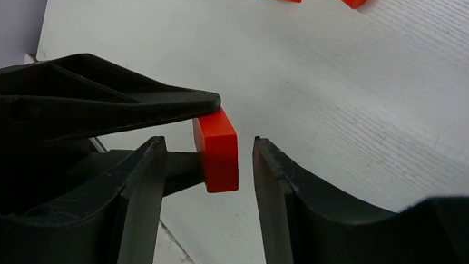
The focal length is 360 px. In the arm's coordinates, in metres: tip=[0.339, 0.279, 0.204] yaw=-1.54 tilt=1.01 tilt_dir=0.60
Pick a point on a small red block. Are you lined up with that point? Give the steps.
Small red block: at (214, 132)
Where the gripper would land, going straight down: (367, 107)
Offset right in the image ≈ 0.009 m (measured parallel to the ground, though from here the point appears left of the landing spot)
Offset up in the image ≈ 0.007 m (measured parallel to the ground, though from here the point appears below the landing spot)
Image right, in the arm's axes = (cos(yaw), sin(yaw)) = (cos(-1.54), sin(-1.54)) = (0.031, -1.000)
Image up, in the arm's axes = (-sin(yaw), cos(yaw)) = (1.000, 0.031)
Move = offset right * image right + offset up * image up = 0.009 * (0.031, -1.000) + 0.007 * (1.000, 0.031) = (0.007, -0.009) m
Target = tip + move = (0.339, 0.279) + (0.007, -0.009) = (0.346, 0.270) m
Length of the move = sqrt(0.007^2 + (-0.009)^2) = 0.011 m
Lined up (within 0.02 m)? 0.011 < 0.02, so yes
